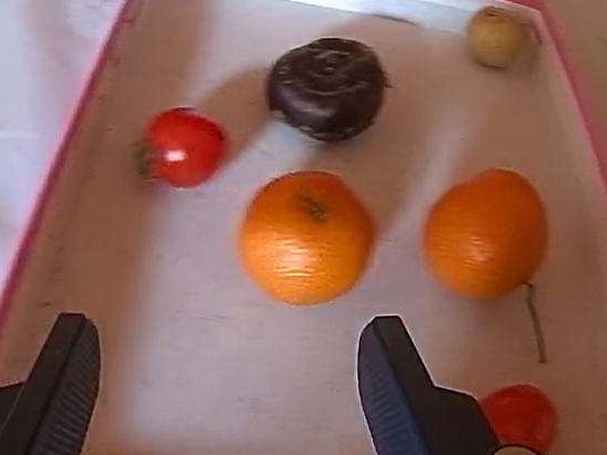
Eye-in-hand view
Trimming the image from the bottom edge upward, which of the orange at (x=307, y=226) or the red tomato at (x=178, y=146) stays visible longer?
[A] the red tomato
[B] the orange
[A]
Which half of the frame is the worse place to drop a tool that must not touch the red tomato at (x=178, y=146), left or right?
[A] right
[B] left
[B]
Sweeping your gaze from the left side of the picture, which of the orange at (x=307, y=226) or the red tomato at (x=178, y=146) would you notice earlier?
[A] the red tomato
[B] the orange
[A]
